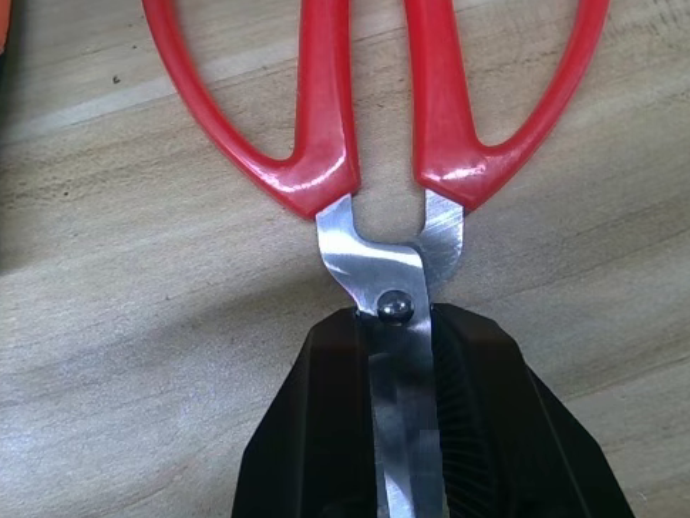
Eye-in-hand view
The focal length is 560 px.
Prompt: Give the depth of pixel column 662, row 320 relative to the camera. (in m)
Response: around 0.105 m

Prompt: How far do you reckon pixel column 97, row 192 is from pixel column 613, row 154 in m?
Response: around 0.099 m

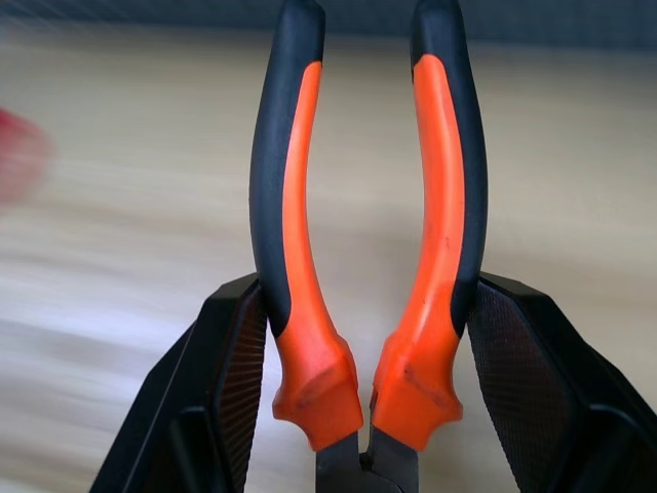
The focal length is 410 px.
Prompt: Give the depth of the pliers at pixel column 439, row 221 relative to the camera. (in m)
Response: around 0.083 m

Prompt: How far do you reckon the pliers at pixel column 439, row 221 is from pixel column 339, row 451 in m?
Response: around 0.050 m

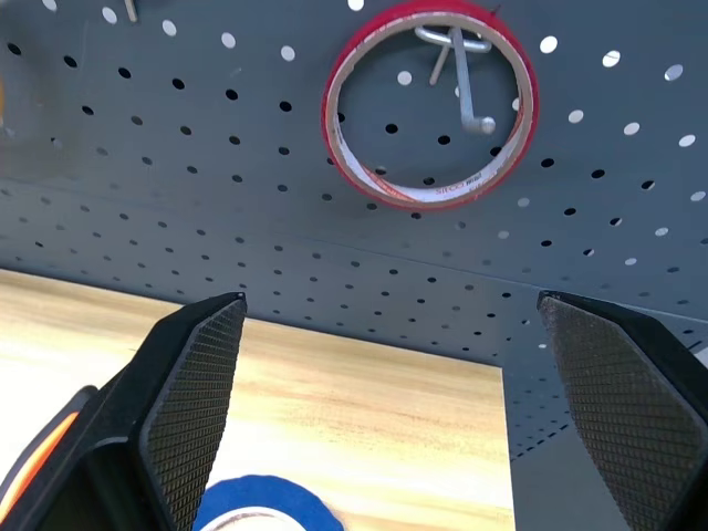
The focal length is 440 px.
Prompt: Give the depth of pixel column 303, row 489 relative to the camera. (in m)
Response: around 0.263 m

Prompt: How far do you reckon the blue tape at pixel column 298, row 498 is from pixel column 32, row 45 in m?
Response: around 0.268 m

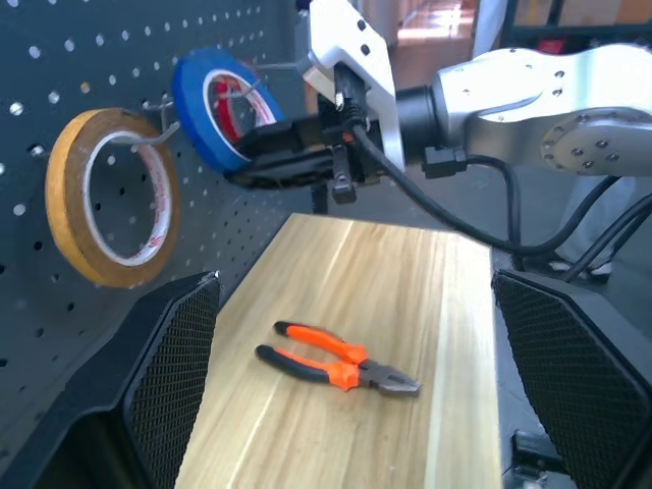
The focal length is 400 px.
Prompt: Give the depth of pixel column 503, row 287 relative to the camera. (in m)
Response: around 0.101 m

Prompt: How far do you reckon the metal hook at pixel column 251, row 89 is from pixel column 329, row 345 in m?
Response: around 0.232 m

